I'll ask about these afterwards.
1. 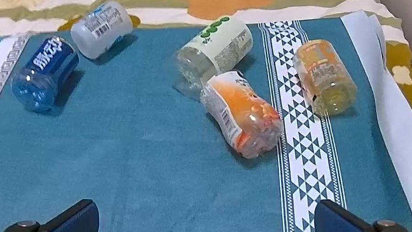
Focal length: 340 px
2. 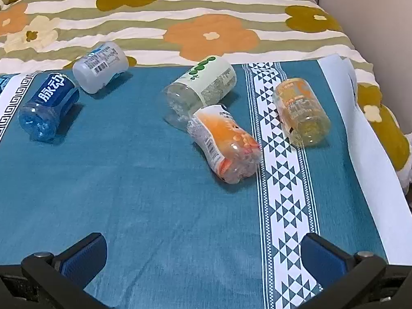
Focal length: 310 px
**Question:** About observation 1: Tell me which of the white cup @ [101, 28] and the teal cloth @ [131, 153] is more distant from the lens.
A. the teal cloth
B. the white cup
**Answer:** B

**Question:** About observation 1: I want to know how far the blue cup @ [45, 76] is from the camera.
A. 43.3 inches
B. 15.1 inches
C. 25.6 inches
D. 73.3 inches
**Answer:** B

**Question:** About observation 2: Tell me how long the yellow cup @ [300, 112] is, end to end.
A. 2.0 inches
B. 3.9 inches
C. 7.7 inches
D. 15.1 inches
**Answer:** B

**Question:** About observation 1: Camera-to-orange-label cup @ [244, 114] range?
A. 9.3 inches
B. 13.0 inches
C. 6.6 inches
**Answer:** B

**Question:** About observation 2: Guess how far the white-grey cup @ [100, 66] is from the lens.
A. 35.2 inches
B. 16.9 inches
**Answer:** B

